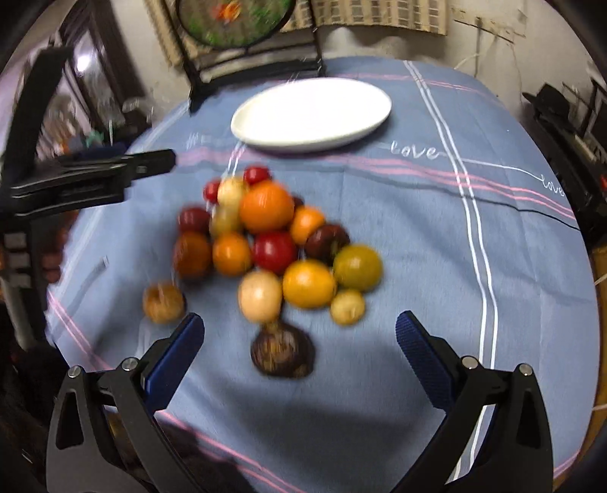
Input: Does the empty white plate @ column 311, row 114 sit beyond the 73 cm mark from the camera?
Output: no
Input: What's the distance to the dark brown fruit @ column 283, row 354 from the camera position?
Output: ~14.9 cm
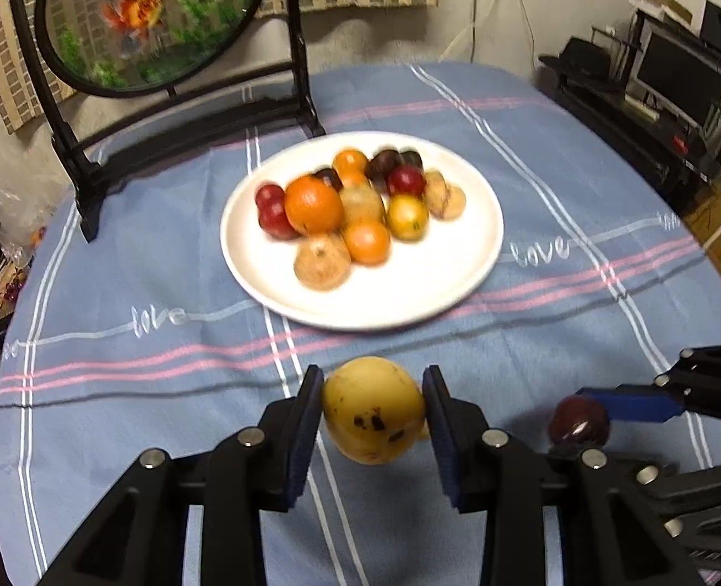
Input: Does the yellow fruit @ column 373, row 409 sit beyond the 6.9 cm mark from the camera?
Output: yes
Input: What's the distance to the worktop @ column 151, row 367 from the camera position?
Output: ~23.8 cm
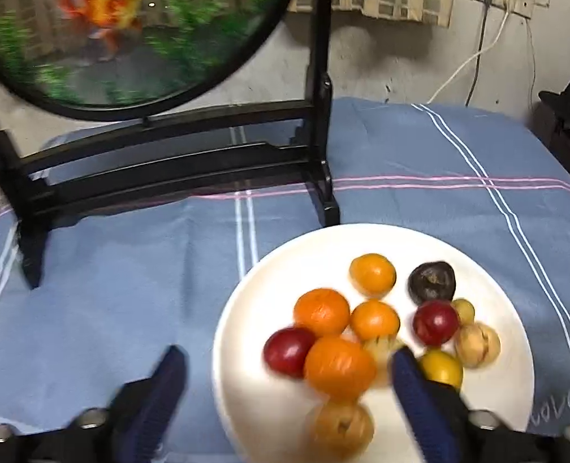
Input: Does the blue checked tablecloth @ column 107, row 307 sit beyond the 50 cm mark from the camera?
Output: no
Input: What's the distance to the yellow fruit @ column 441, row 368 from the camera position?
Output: ~21.1 cm
